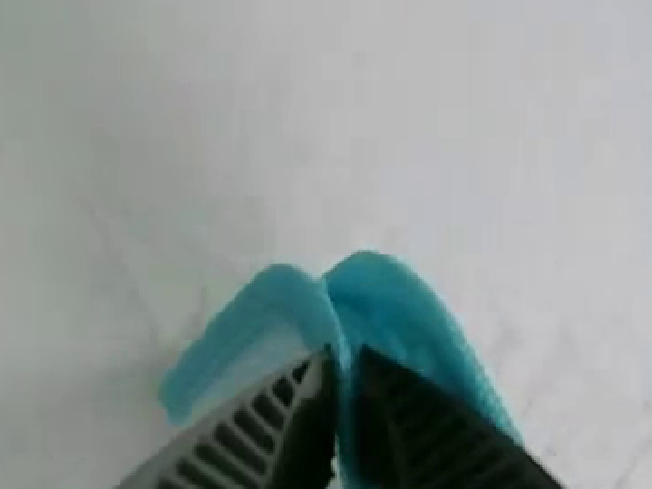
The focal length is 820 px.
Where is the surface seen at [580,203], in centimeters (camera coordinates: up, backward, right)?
(1.6, -31.6, 10.0)

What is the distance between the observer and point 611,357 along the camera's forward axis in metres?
0.315

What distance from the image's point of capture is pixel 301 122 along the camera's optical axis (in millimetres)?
310

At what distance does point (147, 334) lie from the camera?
305 millimetres

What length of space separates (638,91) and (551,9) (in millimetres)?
48

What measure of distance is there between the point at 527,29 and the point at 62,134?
182mm

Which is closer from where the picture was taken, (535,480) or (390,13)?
(535,480)

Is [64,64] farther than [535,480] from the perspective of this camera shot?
Yes

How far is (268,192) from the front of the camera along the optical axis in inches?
12.14

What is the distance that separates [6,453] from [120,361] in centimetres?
4.9

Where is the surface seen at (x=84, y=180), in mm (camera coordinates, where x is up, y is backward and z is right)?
(24, -305, -88)

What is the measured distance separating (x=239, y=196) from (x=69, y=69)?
0.077 metres

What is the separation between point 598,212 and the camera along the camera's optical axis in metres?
0.316

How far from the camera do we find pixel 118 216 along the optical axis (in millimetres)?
305

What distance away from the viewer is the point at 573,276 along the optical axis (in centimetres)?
31.5

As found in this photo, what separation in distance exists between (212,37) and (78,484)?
169 millimetres

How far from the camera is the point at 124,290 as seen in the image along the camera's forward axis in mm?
305

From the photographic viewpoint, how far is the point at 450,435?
10.7 cm

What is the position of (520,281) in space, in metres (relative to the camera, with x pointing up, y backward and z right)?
(-0.014, -0.313, 0.075)
